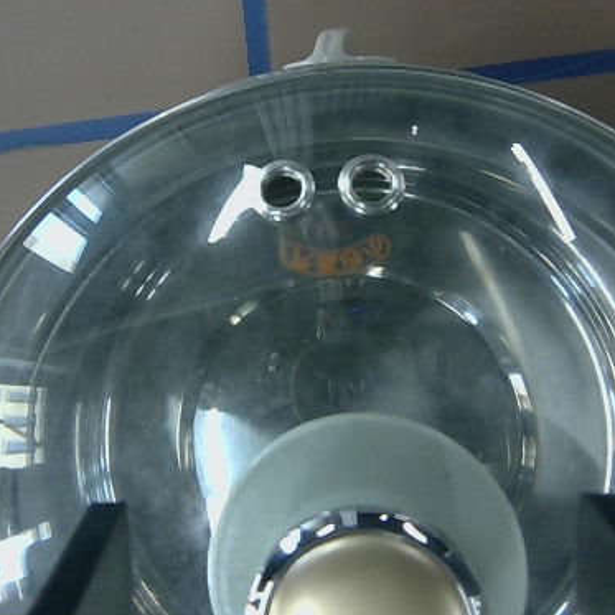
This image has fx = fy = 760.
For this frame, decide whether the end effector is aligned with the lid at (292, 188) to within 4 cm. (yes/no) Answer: No.
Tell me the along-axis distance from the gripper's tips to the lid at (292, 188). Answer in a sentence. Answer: The approach-axis offset between the TCP and the lid at (292, 188) is 7.6 cm.
